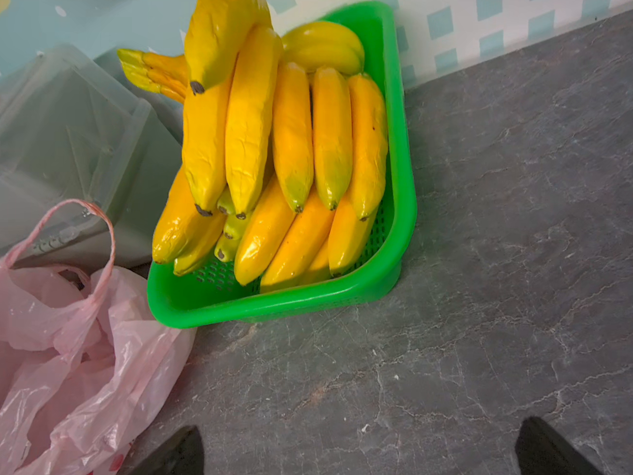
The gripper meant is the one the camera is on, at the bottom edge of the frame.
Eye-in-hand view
[request] Give the horizontal offset in the image from the fingertips to the pink plastic bag located at x=40, y=368. A rough figure will do.
[reply] Just about 319 millimeters left.
[request] wrist camera: gripper needs up or down to point at the yellow banana located at x=330, y=87?
[reply] Head up to aim at the yellow banana located at x=330, y=87.
[request] How far left or right should I steer the arm to line up with the yellow banana located at x=330, y=87? A rough figure will do.
[reply] 27 millimeters left, roughly.
[request] Suppose you drive the end effector forward by 500 millimeters. Would you still come up short of the yellow banana located at x=330, y=87? Reply YES or NO.
[reply] NO
[request] find the forward offset of the pink plastic bag located at x=40, y=368 from the fingertips along the tool axis
A rough figure will do.
[reply] Around 183 millimeters to go.
